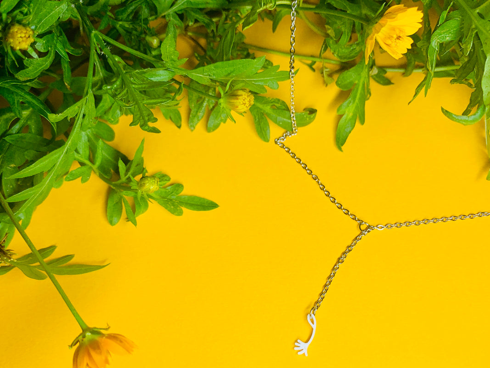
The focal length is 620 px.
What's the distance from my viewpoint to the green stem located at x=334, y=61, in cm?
30.5 cm.

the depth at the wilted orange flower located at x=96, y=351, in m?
0.239 m.

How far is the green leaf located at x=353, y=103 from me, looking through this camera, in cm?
30.1 cm.

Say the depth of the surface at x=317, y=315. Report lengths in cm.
30.7 cm.

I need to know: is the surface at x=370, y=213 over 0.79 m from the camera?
No.

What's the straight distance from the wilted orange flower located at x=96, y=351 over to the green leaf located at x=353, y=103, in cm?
16.6 cm.

